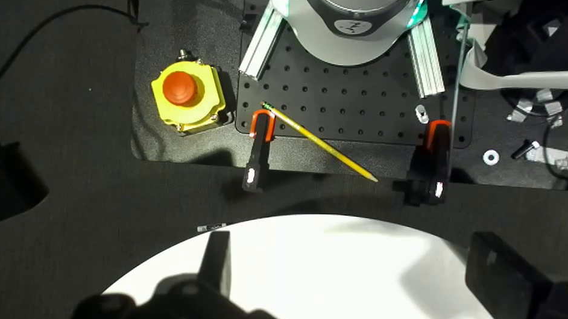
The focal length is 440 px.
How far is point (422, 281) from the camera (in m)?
0.64
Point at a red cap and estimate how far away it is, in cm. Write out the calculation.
Location: (178, 88)
Endpoints: (179, 71), (179, 105)
Apparent span = 105 - 71 = 34 px
True span ≈ 4.2 cm
Distance from the camera = focal length * true span / apparent span = 440 * 4.2 / 34 = 54.4 cm
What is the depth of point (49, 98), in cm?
147.1
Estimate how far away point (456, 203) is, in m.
1.31
